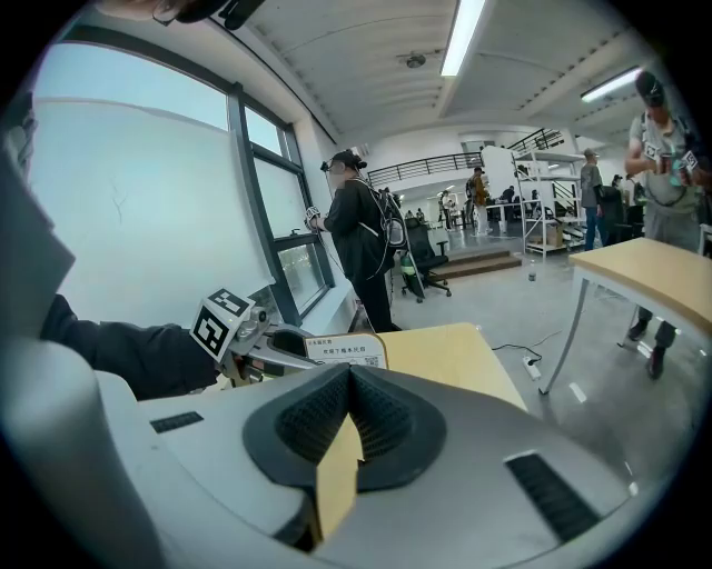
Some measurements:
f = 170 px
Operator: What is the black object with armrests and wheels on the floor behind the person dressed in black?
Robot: An office chair
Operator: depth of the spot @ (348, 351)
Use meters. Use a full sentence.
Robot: The distance from the camera to the spot @ (348, 351) is 0.21 m.
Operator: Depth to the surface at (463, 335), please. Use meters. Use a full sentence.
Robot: The range from the camera to the surface at (463, 335) is 0.32 m.
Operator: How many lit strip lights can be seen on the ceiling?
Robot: Two
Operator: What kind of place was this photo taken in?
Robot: It is a large indoor workspace with big windows, desks and several people.
